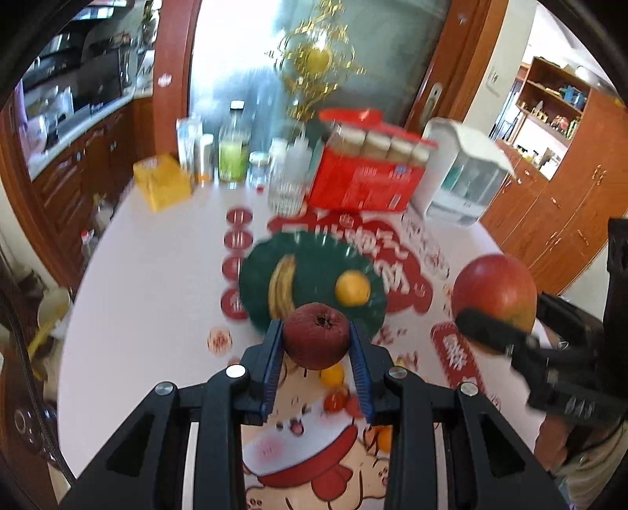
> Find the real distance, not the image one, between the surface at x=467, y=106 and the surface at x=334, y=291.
roughly 703 millimetres
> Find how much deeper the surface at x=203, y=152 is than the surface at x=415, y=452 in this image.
roughly 420 millimetres
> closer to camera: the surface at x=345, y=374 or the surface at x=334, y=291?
the surface at x=345, y=374
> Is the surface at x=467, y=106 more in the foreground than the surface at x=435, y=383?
no
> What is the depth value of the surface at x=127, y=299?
roughly 301 millimetres
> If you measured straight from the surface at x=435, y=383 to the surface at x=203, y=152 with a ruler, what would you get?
roughly 656 millimetres
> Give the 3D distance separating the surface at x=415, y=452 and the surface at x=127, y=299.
roughly 413 millimetres
